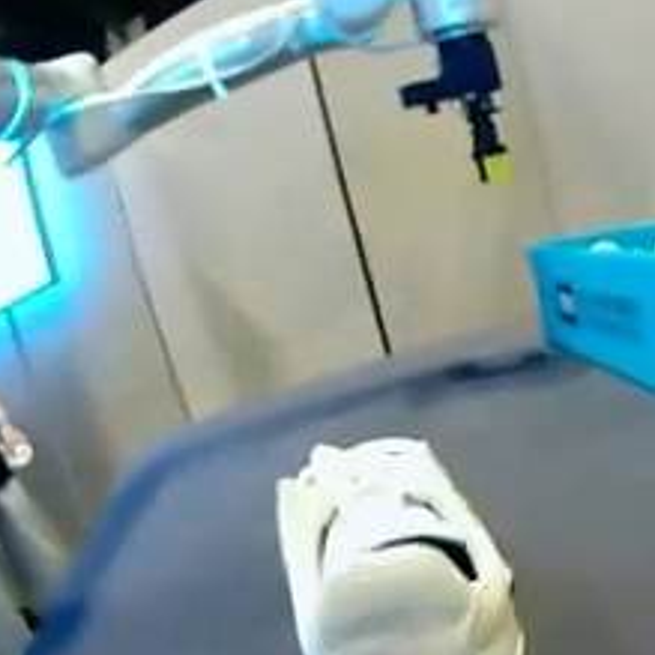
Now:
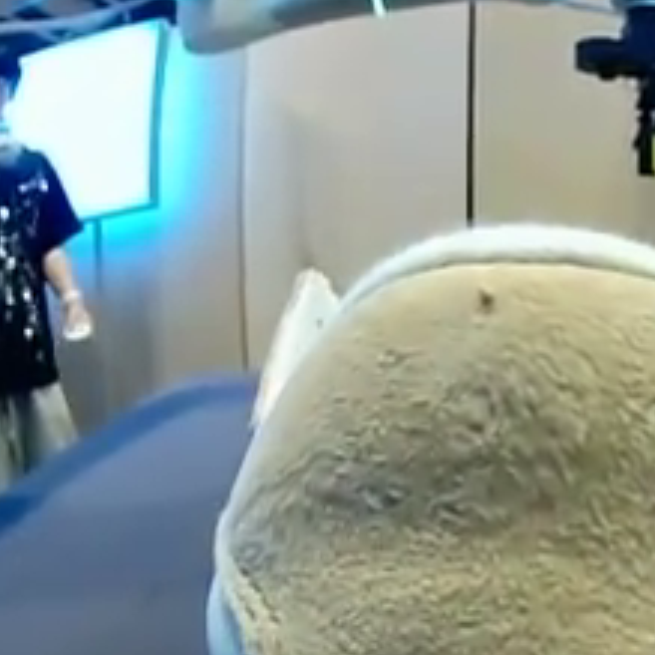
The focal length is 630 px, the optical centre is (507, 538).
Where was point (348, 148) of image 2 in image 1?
[222, 182]
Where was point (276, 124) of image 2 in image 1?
[149, 178]
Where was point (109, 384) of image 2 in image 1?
[65, 461]
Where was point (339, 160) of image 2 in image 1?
[217, 195]
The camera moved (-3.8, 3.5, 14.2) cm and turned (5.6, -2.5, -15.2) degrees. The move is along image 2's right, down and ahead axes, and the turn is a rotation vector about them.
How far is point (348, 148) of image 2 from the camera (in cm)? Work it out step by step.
Match in image 1: (222, 182)
Lens distortion: too large to triangulate
Depth ~ 149.5 cm
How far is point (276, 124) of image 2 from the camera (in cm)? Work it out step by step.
Match in image 1: (149, 178)
Lens distortion: too large to triangulate
Depth ~ 150.6 cm
